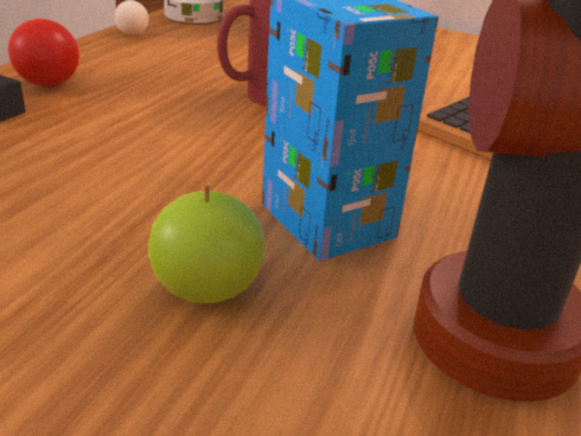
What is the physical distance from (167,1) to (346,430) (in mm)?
731

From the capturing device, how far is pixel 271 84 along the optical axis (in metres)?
0.414

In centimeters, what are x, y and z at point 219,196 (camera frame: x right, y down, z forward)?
(-4.1, -1.2, 35.5)

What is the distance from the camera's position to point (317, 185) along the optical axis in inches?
15.36

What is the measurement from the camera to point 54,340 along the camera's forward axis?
1.104 ft

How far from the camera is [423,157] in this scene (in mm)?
559

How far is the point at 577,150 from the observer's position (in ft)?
0.850

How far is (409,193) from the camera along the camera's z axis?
0.500 m

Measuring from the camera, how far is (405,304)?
38.0 cm

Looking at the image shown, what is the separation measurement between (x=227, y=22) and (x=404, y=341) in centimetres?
37.4

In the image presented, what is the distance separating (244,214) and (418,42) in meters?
0.145

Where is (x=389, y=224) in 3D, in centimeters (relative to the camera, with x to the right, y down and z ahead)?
(7.0, 0.5, 42.9)

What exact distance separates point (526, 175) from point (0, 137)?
447mm

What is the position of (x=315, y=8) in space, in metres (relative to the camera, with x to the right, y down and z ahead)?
(0.014, -0.121, 0.352)

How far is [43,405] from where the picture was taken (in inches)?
11.79

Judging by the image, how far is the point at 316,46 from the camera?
356 millimetres

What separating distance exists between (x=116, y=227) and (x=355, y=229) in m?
0.167
